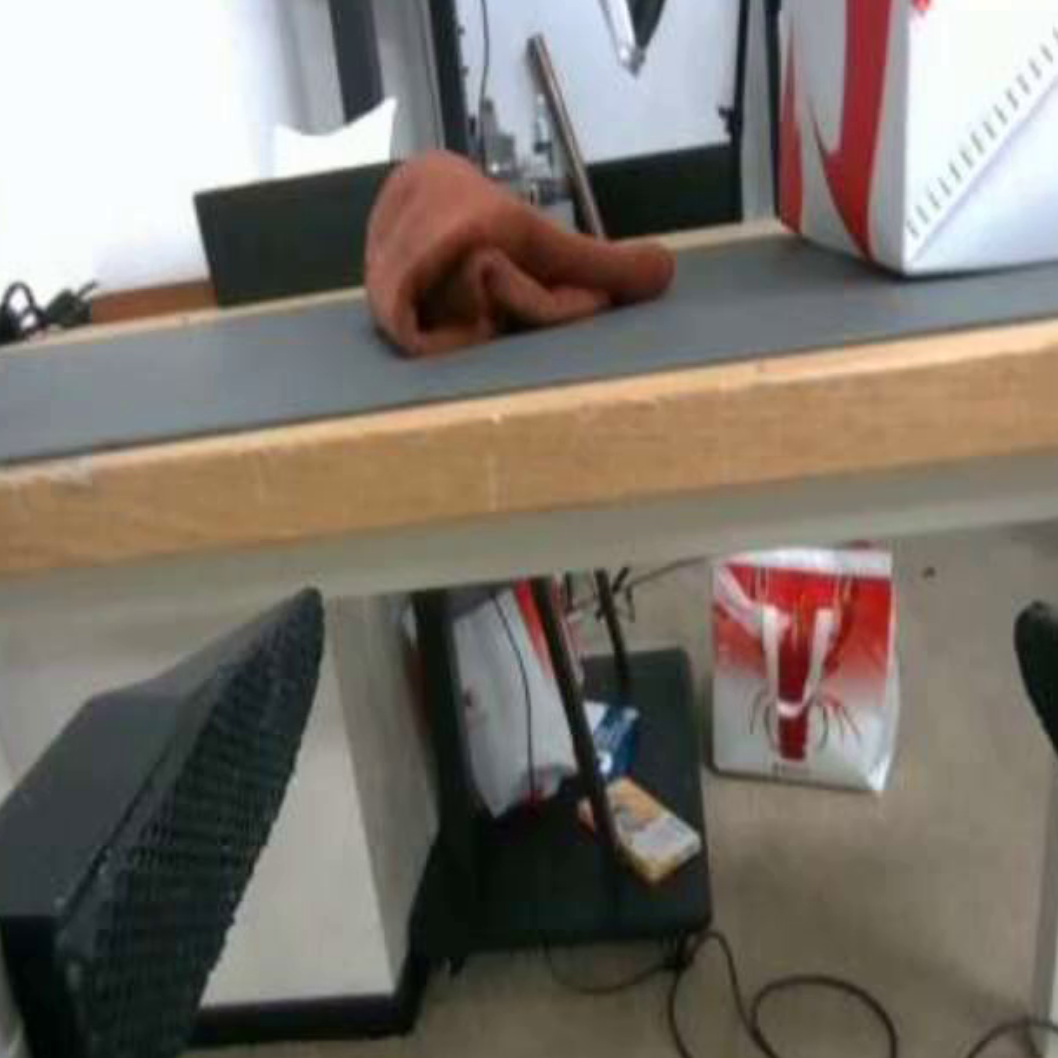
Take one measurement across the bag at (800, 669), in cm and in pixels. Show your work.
Actual size: about 28.9 cm
Edge pixels: (714, 669), (895, 669)
Apparent size = 895 - 714 = 181 px
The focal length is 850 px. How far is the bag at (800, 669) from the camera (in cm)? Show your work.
Depth = focal length * actual size / apparent size = 850 * 28.9 / 181 = 135.7 cm
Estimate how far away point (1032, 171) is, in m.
0.34
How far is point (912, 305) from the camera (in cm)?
31.3
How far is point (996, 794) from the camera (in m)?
1.33
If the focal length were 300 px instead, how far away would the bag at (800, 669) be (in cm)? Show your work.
Depth = focal length * actual size / apparent size = 300 * 28.9 / 181 = 47.9 cm
